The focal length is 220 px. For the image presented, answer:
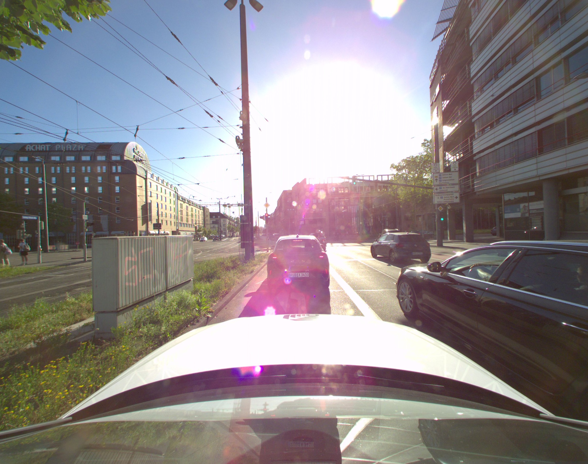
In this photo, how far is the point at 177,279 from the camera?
486 centimetres

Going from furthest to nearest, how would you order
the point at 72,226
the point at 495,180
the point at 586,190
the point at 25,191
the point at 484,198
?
the point at 25,191
the point at 72,226
the point at 484,198
the point at 495,180
the point at 586,190

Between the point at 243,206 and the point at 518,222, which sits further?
the point at 518,222

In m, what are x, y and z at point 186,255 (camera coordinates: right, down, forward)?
(-2.68, 0.60, 5.26)

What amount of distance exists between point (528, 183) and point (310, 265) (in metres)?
18.0

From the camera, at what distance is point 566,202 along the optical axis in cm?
1338

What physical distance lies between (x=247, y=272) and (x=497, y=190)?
2055cm

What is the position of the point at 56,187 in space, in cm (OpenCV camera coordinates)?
(-6453, -1134, 5871)

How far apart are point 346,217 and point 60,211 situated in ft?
235

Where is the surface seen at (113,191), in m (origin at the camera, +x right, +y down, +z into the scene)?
(-50.04, -10.52, 59.66)

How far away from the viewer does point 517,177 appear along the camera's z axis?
48.7 feet

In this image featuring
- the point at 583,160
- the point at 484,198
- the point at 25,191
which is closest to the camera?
the point at 583,160

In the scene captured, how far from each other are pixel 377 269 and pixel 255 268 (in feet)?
16.1

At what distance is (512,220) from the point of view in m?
18.1

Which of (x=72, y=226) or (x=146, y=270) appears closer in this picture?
(x=146, y=270)

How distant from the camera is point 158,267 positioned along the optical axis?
4148 millimetres

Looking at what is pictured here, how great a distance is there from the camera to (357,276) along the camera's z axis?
7.54 meters

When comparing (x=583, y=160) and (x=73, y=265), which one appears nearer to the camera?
(x=583, y=160)

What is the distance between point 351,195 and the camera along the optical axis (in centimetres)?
7437

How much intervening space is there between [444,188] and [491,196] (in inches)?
238

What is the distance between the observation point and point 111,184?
59475 millimetres

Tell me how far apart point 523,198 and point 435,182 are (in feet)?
20.1

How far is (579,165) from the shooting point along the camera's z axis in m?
11.5
